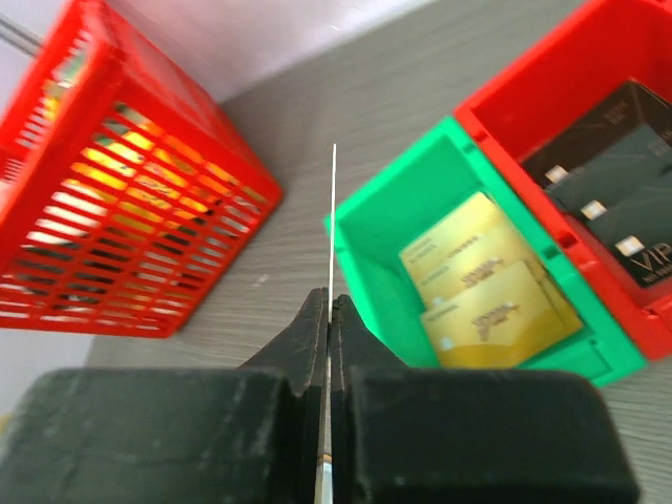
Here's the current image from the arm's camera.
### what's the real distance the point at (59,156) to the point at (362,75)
12.9 inches

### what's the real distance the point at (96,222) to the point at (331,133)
10.5 inches

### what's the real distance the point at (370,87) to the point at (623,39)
10.6 inches

